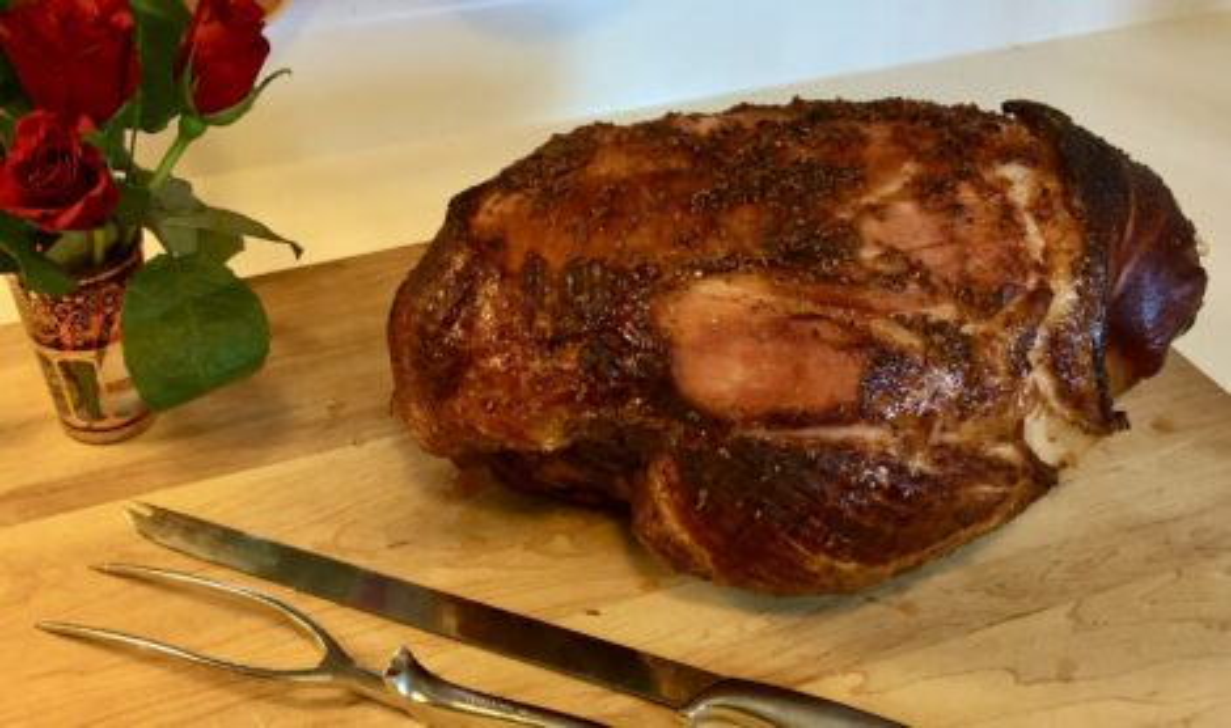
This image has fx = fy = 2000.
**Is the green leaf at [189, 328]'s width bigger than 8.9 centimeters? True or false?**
false

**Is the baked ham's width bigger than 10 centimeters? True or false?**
true

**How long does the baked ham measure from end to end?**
I'd say 30 centimeters.

